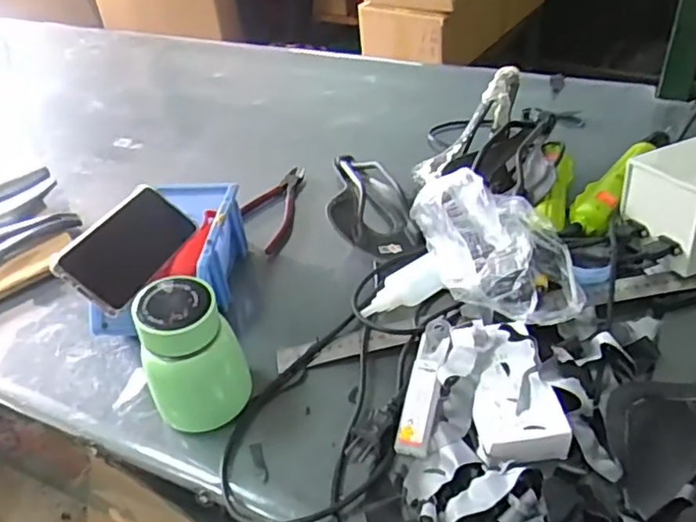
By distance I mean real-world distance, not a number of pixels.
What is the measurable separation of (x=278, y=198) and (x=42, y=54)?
0.81 meters

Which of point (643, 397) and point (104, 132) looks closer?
point (643, 397)

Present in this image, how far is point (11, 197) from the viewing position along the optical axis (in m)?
0.81

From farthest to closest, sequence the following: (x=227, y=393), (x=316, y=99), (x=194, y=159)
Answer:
(x=316, y=99) → (x=194, y=159) → (x=227, y=393)

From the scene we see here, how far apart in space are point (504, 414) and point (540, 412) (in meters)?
0.03

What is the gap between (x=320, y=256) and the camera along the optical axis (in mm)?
780

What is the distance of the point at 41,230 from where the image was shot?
0.76m

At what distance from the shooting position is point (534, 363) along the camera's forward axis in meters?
0.51

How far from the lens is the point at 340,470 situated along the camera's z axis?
1.623ft

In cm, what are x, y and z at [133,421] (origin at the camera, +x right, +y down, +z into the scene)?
(-18.9, 14.1, 55.0)

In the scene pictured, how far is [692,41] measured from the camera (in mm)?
837

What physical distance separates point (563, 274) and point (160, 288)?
36.1cm

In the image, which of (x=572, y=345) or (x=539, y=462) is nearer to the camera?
(x=539, y=462)

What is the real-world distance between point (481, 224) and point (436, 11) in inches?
60.23

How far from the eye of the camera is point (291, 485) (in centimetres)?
48.7

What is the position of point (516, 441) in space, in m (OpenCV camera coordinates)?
(0.126, 0.135, 0.468)

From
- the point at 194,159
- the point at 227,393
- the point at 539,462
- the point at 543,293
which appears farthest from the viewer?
the point at 194,159

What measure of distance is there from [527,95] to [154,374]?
74.9 cm

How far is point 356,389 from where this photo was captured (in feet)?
1.79

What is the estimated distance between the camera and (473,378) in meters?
0.51

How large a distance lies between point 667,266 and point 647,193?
0.07 meters

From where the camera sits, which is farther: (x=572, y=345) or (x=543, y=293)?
(x=543, y=293)

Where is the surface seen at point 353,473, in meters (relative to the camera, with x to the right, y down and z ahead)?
(0.005, 0.167, 0.490)
